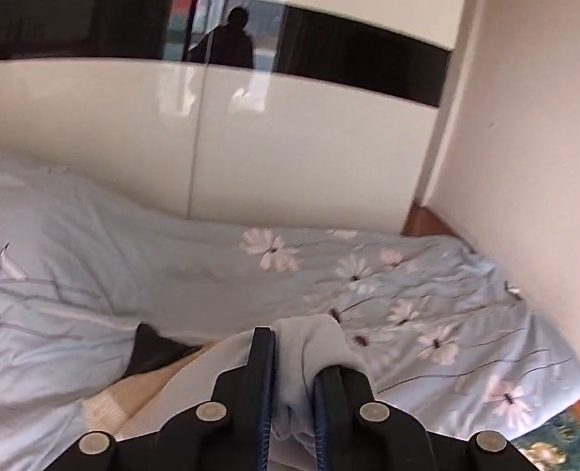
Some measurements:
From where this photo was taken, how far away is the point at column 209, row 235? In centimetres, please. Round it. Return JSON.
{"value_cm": 114}
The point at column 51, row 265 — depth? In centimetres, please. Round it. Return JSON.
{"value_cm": 69}
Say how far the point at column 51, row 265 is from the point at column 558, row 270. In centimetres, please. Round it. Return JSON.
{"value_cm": 222}
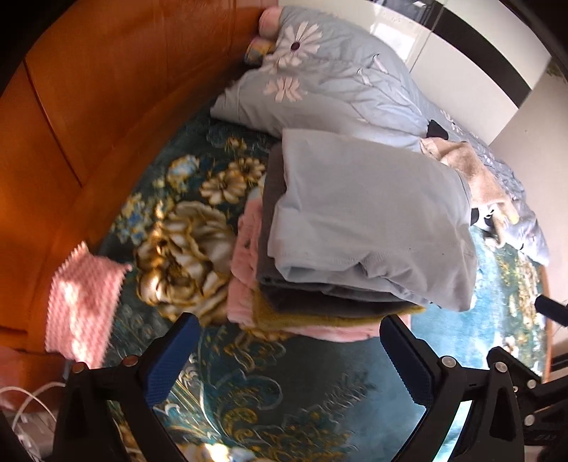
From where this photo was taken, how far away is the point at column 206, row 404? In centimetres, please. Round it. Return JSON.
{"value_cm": 26}
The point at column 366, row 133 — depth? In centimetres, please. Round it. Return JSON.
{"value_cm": 50}
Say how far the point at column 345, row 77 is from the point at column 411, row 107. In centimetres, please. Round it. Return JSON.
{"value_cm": 29}
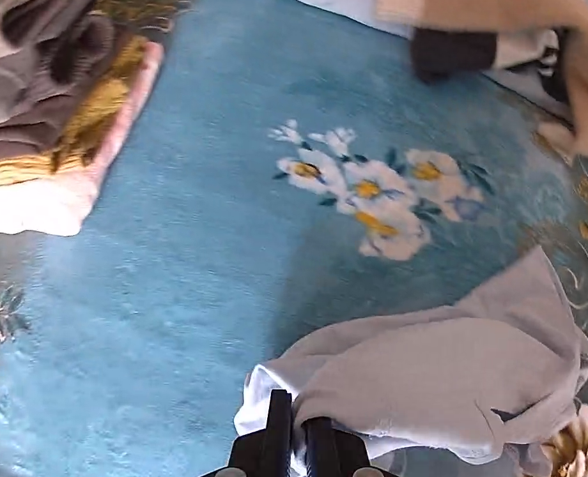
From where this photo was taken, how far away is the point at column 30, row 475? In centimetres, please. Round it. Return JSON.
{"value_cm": 28}
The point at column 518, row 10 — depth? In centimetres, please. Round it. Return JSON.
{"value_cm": 39}
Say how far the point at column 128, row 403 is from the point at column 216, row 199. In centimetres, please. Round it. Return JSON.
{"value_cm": 22}
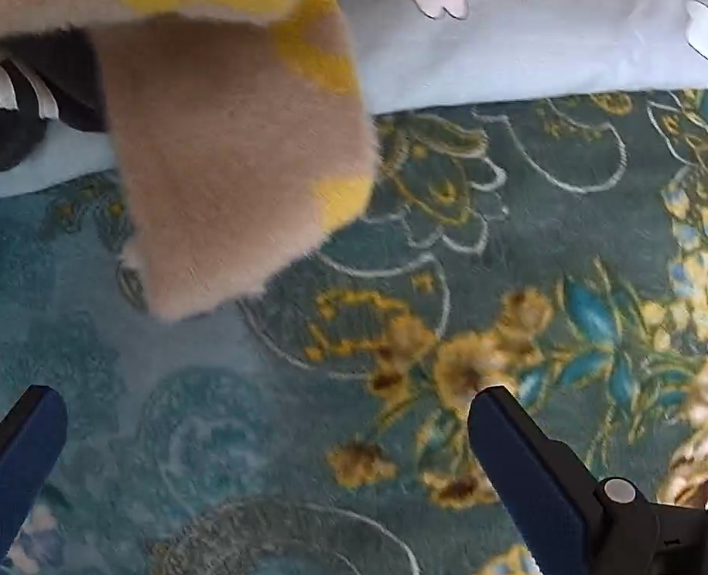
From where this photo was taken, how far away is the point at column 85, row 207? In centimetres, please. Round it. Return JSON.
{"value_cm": 23}
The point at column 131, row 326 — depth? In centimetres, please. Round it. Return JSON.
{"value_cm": 23}
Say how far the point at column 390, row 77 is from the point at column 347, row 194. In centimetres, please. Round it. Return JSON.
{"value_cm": 7}
